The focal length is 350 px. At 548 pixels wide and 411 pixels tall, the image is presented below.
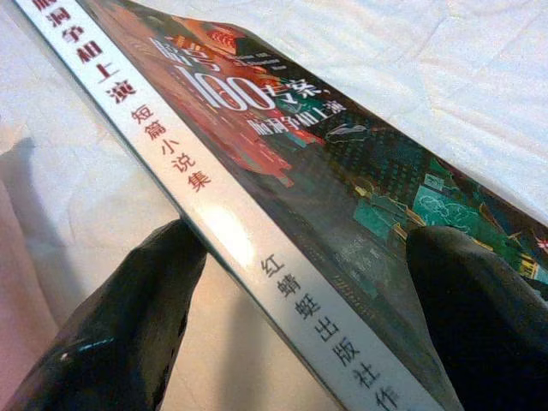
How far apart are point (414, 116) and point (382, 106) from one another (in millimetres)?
20

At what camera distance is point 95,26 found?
0.288 ft

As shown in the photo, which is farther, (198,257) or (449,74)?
(449,74)

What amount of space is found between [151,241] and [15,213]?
0.214 m

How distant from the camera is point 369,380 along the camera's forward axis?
6.2cm

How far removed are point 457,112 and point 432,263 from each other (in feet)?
0.453

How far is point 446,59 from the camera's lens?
210 mm

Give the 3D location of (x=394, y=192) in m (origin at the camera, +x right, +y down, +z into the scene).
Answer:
(0.048, -0.006, 0.141)

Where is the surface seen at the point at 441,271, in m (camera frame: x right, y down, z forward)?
(0.038, 0.015, 0.080)

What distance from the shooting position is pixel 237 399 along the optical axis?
140mm

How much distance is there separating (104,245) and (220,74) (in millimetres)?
118

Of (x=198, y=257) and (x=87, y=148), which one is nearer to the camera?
(x=198, y=257)

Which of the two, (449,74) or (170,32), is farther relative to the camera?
(449,74)

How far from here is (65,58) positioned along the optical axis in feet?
0.277

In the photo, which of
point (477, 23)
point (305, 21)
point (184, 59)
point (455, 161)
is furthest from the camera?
point (305, 21)

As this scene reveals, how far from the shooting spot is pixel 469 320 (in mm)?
69

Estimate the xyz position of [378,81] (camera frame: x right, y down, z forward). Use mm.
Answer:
(63, -78, 214)

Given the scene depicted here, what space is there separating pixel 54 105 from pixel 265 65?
0.214m

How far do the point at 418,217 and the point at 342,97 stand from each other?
85 mm

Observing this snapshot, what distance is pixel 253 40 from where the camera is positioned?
21.4cm

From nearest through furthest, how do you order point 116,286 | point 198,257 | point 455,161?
point 116,286 → point 198,257 → point 455,161

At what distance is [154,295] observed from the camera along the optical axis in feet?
0.220

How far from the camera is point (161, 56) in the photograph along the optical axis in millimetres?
126
